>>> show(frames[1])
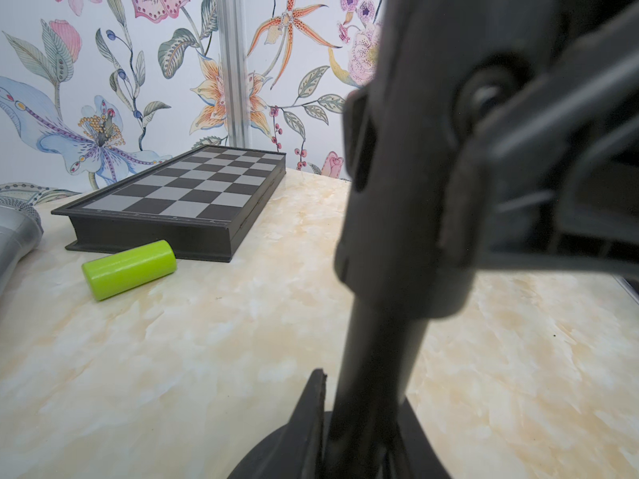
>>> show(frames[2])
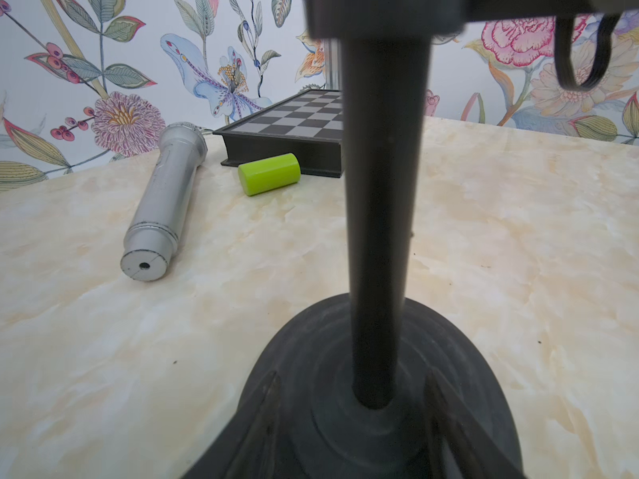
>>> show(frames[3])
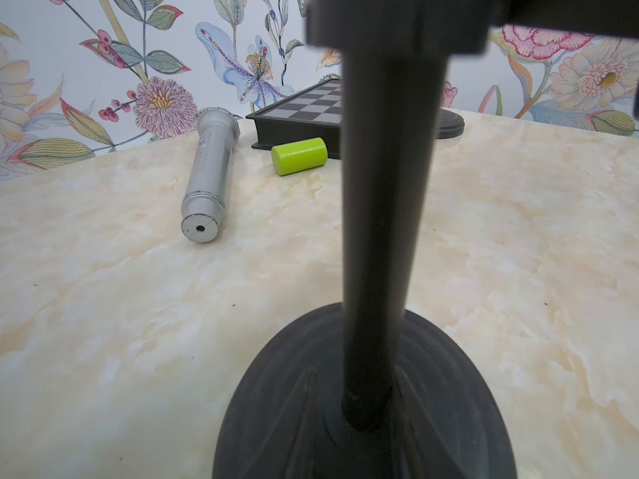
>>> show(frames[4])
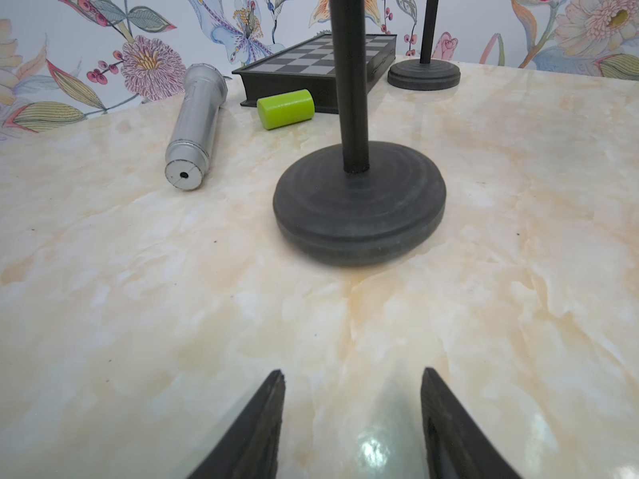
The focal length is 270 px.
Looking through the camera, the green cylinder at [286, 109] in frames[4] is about 29.9 cm away.
